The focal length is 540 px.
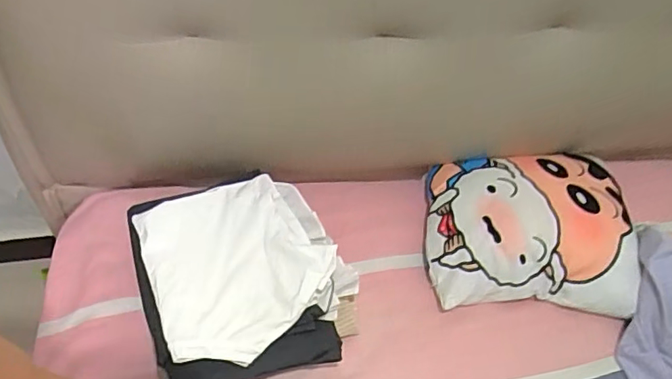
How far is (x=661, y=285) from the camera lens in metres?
0.882

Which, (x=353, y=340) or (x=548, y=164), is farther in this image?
(x=548, y=164)

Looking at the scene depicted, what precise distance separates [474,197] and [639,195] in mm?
560

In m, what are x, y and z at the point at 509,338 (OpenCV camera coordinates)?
(0.288, 0.247, 0.896)

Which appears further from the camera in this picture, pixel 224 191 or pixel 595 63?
pixel 595 63

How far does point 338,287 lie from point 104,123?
48.9 centimetres

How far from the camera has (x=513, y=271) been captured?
2.980ft

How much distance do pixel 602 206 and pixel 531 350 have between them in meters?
0.284

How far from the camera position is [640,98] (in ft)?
3.390

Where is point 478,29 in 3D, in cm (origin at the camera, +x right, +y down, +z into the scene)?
(23.0, -25.7, 86.9)

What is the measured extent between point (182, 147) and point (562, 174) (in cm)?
70.0

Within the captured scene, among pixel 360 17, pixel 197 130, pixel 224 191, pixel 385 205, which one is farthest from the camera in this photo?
pixel 385 205

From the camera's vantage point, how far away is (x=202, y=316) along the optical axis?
2.349 feet

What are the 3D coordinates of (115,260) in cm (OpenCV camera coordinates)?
(-37.0, 11.9, 90.6)

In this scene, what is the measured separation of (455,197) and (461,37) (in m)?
0.286

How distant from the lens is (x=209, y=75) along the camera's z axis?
0.856m

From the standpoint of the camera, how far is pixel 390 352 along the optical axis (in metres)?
0.852

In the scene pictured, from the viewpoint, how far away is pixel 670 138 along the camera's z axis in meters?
1.152

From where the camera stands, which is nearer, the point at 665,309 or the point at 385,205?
the point at 665,309

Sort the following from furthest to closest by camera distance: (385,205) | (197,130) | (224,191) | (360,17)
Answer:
(385,205) → (197,130) → (224,191) → (360,17)

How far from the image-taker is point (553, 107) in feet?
3.458

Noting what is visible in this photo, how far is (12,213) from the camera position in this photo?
1270 mm

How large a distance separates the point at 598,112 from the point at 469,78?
288 mm
